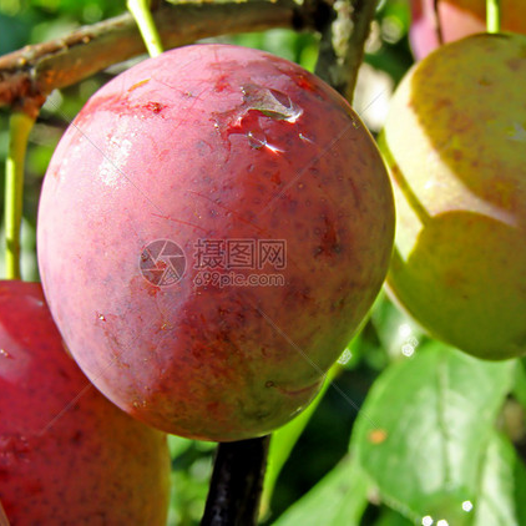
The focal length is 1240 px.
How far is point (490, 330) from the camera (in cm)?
12.5
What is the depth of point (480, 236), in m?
0.122
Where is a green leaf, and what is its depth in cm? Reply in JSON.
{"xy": [288, 443], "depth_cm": 17.6}
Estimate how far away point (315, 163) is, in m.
0.104
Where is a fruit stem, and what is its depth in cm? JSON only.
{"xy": [15, 188], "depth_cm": 13.0}
